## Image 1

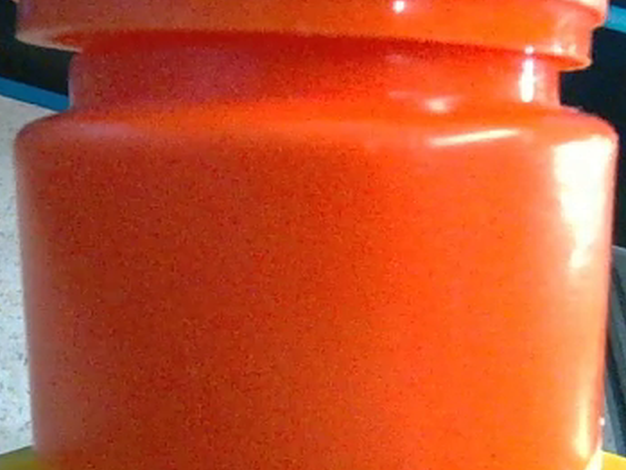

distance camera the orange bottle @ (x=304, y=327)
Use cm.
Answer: 4.6
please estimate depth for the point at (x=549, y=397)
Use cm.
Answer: 5.1
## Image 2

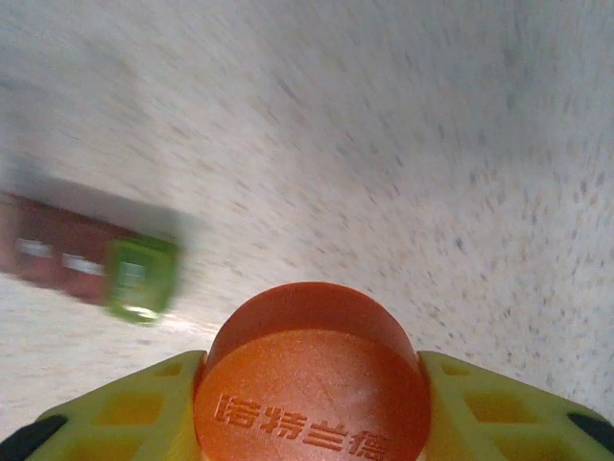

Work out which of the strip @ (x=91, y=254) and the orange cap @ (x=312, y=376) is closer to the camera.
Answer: orange cap
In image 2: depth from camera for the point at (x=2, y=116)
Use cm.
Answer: 20.7
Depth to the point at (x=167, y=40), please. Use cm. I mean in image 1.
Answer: 4.8
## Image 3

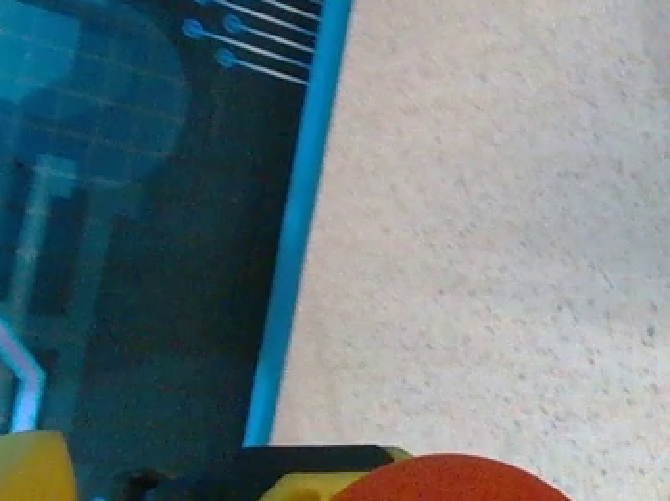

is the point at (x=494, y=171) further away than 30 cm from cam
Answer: Yes.
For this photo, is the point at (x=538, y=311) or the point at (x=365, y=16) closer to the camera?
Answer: point at (x=538, y=311)
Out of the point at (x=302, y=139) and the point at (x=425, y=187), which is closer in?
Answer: point at (x=425, y=187)
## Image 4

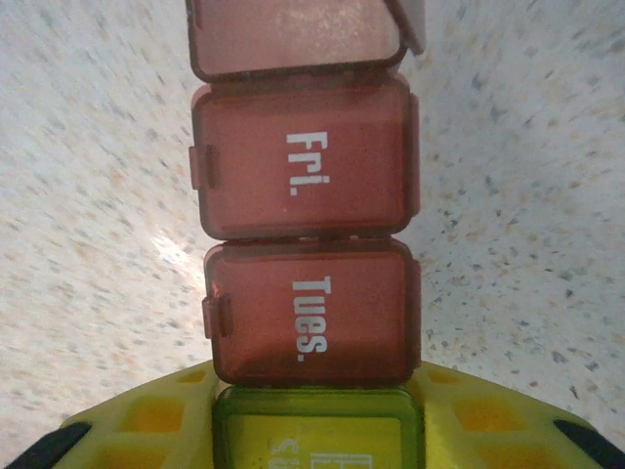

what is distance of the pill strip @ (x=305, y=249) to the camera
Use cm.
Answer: 6.9
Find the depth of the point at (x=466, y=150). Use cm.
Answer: 12.7
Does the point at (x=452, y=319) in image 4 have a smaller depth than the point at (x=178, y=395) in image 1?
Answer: No.
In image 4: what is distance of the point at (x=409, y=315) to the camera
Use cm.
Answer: 6.8
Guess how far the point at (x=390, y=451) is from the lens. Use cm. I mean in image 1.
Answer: 4.7
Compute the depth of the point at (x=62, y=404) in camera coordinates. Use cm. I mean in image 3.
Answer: 70.7
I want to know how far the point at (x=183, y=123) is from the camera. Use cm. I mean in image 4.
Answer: 15.1
